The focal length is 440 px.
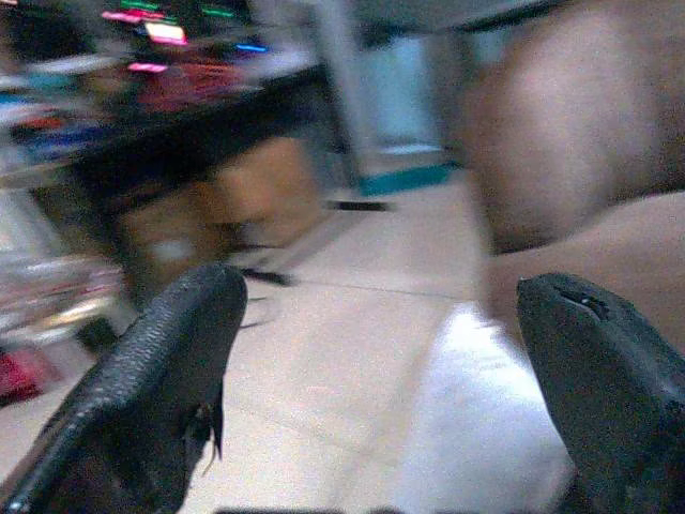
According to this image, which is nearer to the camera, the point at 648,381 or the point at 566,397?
the point at 648,381

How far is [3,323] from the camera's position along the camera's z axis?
1360 mm

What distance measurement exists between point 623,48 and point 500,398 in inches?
25.91

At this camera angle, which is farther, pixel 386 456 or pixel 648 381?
pixel 386 456

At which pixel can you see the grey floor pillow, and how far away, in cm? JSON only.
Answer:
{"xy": [471, 429], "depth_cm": 55.5}

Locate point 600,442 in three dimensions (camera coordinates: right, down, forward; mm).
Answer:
(42, 31, 72)

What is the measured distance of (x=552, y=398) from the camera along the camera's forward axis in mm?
88

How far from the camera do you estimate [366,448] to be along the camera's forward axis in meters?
0.910

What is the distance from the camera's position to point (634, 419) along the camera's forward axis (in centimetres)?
6.4

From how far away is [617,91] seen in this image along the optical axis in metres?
0.764

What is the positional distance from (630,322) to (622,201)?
0.853 metres

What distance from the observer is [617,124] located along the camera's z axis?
76.7 cm

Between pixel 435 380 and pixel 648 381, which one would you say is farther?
pixel 435 380

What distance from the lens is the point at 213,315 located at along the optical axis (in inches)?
3.06

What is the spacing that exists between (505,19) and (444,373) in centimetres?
83.8

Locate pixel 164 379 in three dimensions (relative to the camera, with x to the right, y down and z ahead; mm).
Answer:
(-27, 18, 63)

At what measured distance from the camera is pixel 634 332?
0.070 metres
